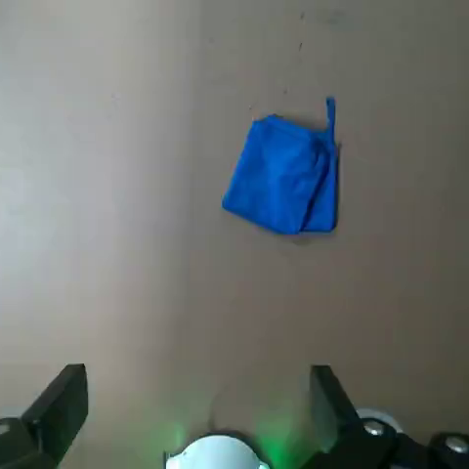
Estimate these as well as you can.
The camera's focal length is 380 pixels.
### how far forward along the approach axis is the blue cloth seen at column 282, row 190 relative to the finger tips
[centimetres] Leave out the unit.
39.0

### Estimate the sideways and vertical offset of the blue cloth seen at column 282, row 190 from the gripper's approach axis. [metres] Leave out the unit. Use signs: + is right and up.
(0.093, 0.075)

